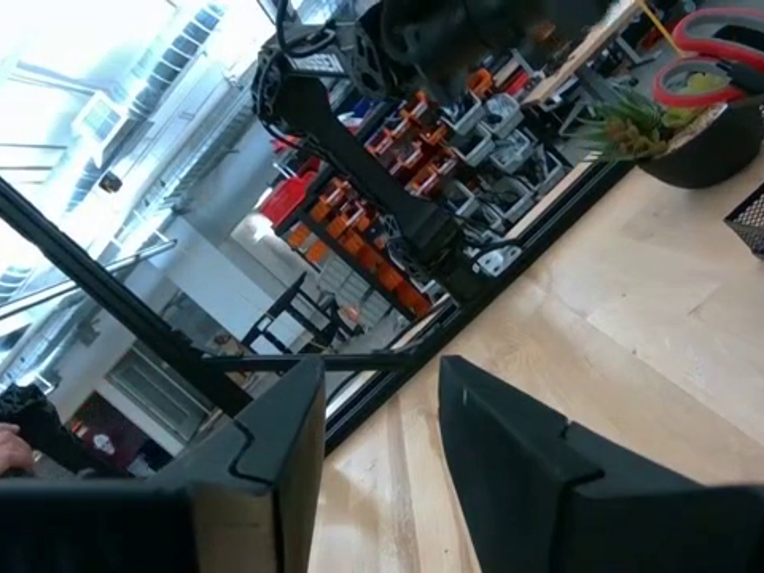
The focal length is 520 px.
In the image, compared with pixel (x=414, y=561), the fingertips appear higher.
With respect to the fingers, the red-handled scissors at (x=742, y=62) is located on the right.
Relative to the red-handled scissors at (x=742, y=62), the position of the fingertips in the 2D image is lower.
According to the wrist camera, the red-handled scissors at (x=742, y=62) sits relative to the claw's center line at 8 cm up.
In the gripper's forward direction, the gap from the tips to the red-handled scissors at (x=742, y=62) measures 26 cm.
